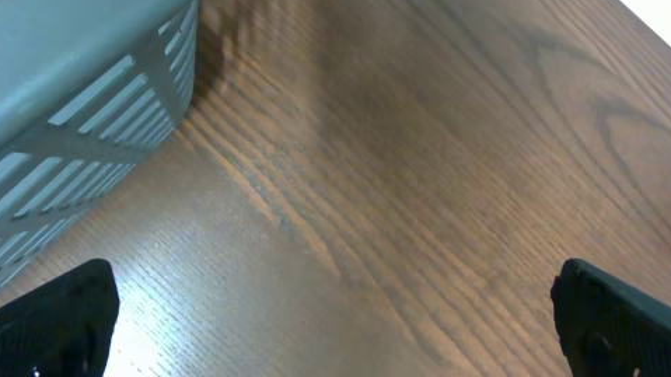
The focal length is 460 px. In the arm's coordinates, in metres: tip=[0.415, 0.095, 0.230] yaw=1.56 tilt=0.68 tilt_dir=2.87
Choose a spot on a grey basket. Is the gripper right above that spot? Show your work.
Grey basket: at (39, 4)
Spot straight below the gripper: (259, 236)
Gap right in the image ≈ -0.056 m
Gap up in the image ≈ 0.050 m
Image right, in the arm's axes = (cos(yaw), sin(yaw)) = (cos(1.56), sin(1.56)) = (0.011, 1.000)
Image up, in the arm's axes = (-sin(yaw), cos(yaw)) = (-1.000, 0.011)
Move = gap right × image right + gap up × image up = -0.056 × (0.011, 1.000) + 0.050 × (-1.000, 0.011) = (-0.051, -0.055) m
Target = tip + move = (0.415, 0.095) + (-0.051, -0.055) = (0.364, 0.040) m
Length of the move = √((-0.051)² + (-0.055)²) = 0.075 m
Lined up (within 0.02 m)? 0.075 ≥ 0.02, so no
